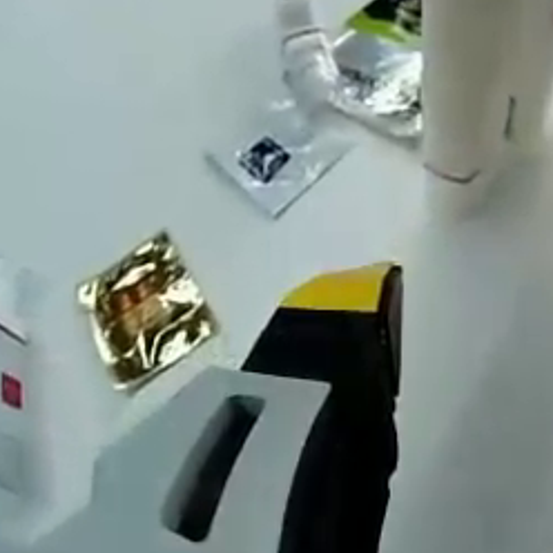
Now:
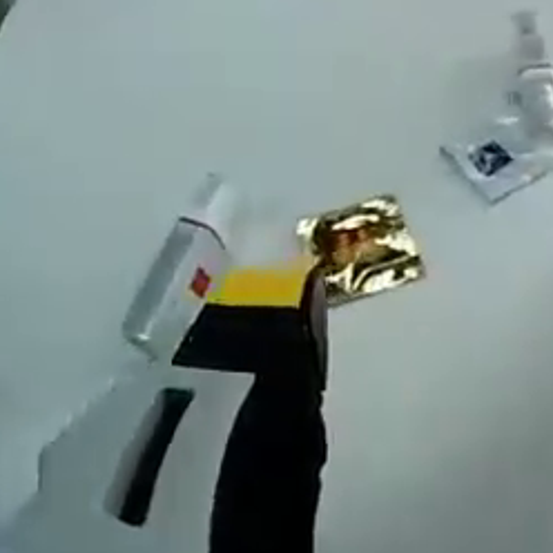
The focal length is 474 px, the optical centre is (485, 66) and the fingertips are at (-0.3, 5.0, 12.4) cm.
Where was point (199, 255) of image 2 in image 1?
out of view
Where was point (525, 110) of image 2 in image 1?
[296, 90]
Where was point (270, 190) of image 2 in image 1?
[48, 256]
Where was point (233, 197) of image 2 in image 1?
[12, 276]
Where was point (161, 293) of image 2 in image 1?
out of view
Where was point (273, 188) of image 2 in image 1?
[50, 252]
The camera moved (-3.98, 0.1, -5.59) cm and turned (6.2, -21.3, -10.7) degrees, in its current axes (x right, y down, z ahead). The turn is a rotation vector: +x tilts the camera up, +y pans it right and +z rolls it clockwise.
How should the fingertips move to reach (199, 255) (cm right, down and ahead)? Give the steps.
Same point in image 1: out of view, so can't triangulate
Estimated depth ≈ 20.8 cm
Right of the camera ≈ -15.5 cm
Down from the camera ≈ 10.2 cm
From the fingertips = (right, down, depth) − fingertips = (-15.5, 10.2, 20.8) − (-0.3, 5.0, 12.4) = (-15.2, 5.2, 8.4) cm
Between the fingers? no
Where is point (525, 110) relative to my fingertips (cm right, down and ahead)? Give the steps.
Same point in image 1: (296, 90)
Lens distortion: too large to triangulate
Estimated depth ≈ 34.2 cm
Right of the camera = (x − centre x) × depth ÷ focal length = (525 − 485) × 34.2 ÷ 474 = 2.9 cm
Down from the camera = (y − centre y) × depth ÷ focal length = (110 − 66) × 34.2 ÷ 474 = 3.2 cm
From the fingertips = (right, down, depth) − fingertips = (2.9, 3.2, 34.2) − (-0.3, 5.0, 12.4) = (3.2, -1.8, 21.8) cm
Between the fingers? no
